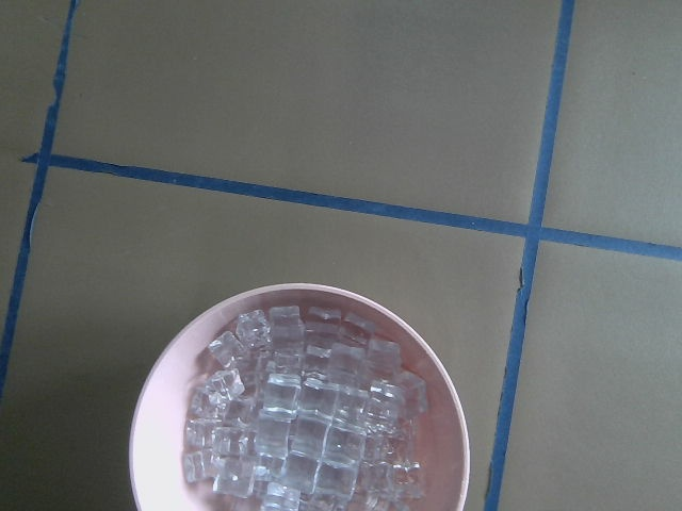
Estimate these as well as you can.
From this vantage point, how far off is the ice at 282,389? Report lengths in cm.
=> Maybe 33.5 centimeters.
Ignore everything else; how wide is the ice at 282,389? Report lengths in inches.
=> roughly 0.9 inches
